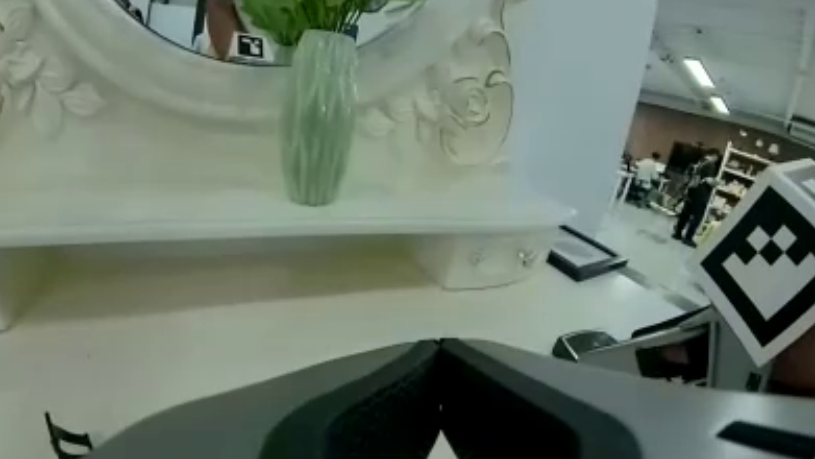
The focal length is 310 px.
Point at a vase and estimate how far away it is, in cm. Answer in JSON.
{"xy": [322, 80], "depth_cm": 19.9}
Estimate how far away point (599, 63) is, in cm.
57.8
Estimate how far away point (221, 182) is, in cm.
23.8
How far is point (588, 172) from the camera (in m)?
0.702
